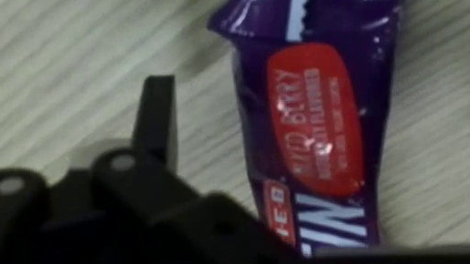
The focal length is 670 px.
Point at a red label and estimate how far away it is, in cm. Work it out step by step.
Position in the image: (309, 85)
Edge pixels: (274, 129), (357, 113)
Size in pixels = √((357 − 274)² + (129 − 113)²) = 85 px
Real size ≈ 1.9 cm
Distance = focal length × real size ÷ size in pixels = 670 × 1.9 ÷ 85 = 15.0 cm
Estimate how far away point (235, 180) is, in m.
0.195
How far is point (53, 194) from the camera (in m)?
0.117
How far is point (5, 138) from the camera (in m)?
0.201
